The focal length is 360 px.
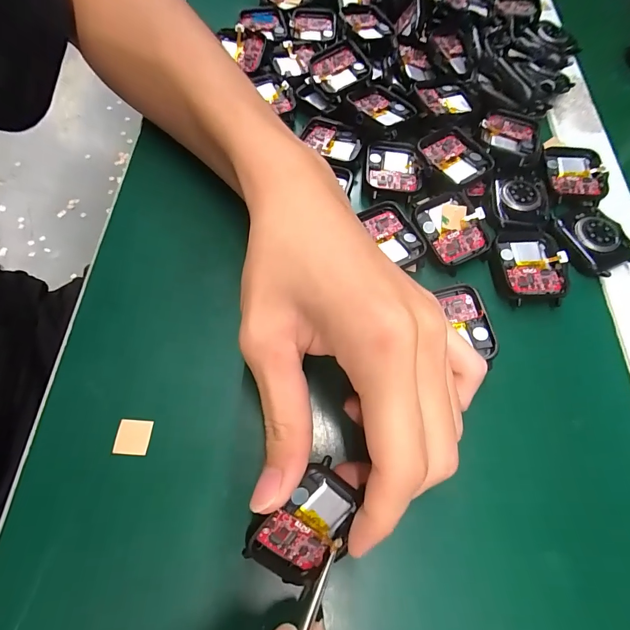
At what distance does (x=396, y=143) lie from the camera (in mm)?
237

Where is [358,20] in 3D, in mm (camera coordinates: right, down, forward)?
(34, -229, 278)

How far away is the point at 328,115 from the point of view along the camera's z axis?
0.248m

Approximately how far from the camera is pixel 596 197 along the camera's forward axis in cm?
22.7

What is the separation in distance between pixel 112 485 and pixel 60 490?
0.85 inches

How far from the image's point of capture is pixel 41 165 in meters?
1.299

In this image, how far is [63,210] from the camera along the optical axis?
1.134 metres

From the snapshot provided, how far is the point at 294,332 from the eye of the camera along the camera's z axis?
0.469 ft

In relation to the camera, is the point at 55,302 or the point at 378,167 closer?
the point at 378,167

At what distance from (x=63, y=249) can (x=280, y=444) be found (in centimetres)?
130.2

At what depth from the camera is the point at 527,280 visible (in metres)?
0.203

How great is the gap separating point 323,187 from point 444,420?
0.114 m

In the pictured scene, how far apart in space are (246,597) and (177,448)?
2.81 inches

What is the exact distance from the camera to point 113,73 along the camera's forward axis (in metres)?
0.241

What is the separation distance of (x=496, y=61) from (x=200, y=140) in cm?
20.8

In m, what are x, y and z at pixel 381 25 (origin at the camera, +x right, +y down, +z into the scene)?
(0.051, -0.225, 0.278)

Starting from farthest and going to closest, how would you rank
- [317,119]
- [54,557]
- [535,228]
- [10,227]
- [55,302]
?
1. [10,227]
2. [55,302]
3. [317,119]
4. [535,228]
5. [54,557]

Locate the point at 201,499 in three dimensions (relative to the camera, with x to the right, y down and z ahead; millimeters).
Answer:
(-55, 89, 172)

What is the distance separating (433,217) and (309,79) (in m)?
0.142

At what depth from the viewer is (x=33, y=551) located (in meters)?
0.154

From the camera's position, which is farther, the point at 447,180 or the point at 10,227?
the point at 10,227

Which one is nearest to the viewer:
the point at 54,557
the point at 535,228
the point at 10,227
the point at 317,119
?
the point at 54,557

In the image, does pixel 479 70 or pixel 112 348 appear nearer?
pixel 112 348
